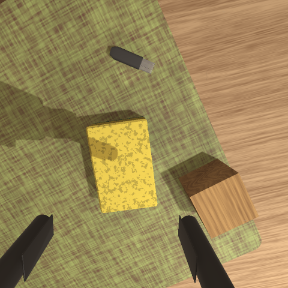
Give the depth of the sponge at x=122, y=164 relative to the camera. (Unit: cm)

23.6cm.

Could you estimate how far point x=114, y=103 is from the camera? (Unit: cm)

25.8cm.

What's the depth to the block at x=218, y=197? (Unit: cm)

22.9cm.

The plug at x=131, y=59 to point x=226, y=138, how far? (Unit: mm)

152mm.

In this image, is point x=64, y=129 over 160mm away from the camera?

Yes.

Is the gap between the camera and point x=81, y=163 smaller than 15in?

Yes.

